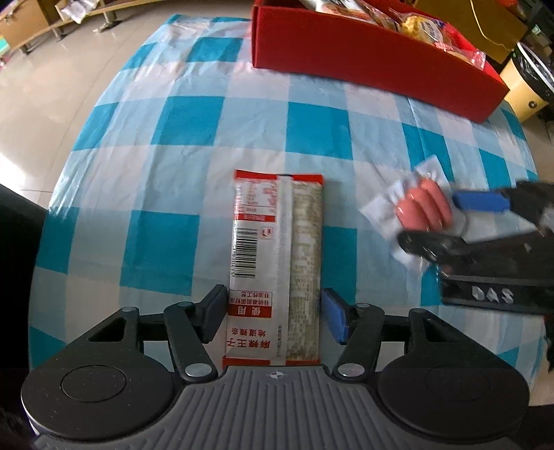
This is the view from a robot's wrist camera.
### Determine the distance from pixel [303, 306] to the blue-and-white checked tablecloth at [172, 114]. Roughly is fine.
19 cm.

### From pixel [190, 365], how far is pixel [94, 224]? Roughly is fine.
16 cm.

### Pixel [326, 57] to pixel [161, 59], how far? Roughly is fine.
18 cm.

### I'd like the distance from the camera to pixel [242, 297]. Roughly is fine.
15 cm.

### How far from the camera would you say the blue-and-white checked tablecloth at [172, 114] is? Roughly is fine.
19 cm.

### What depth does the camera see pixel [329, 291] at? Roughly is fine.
15 cm.

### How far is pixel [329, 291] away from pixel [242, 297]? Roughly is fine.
5 cm.

